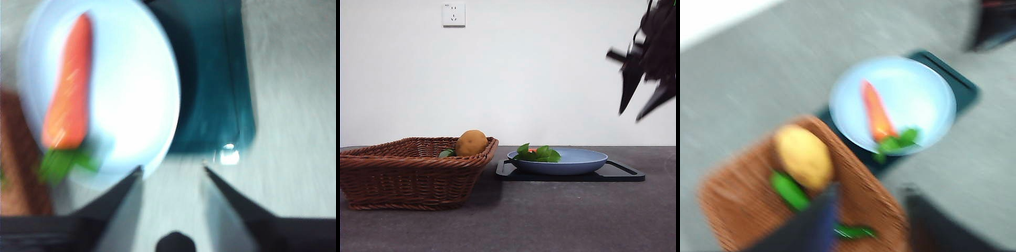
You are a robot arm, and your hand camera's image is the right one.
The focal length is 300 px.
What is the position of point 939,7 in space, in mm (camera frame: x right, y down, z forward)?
(207, -270, 687)

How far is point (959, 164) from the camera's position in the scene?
45.3 cm

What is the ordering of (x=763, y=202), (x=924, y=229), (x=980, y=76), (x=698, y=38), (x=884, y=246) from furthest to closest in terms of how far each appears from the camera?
(x=698, y=38) → (x=980, y=76) → (x=763, y=202) → (x=884, y=246) → (x=924, y=229)

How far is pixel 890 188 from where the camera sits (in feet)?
1.473

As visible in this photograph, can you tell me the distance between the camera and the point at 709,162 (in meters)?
0.523

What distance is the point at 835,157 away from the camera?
43.7 centimetres

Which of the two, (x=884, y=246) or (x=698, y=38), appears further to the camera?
(x=698, y=38)

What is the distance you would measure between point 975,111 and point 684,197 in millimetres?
490

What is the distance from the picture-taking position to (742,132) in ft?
1.813

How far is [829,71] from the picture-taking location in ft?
2.018

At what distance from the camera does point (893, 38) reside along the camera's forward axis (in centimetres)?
64.7

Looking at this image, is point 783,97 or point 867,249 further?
point 783,97

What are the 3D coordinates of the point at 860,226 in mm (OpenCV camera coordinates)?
(17, 135, 408)

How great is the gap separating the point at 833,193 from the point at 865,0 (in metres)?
0.693

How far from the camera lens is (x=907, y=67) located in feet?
1.886

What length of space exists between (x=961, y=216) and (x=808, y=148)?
0.230 m

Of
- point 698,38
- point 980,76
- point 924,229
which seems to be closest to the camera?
point 924,229

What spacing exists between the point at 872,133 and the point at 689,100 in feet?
1.214

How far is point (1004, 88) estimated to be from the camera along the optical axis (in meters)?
0.529

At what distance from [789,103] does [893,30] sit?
0.907 feet

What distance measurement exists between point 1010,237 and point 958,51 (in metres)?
0.364

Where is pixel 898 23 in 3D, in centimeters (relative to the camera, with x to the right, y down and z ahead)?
(11.2, -22.7, 67.3)

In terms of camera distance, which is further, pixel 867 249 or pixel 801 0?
pixel 801 0
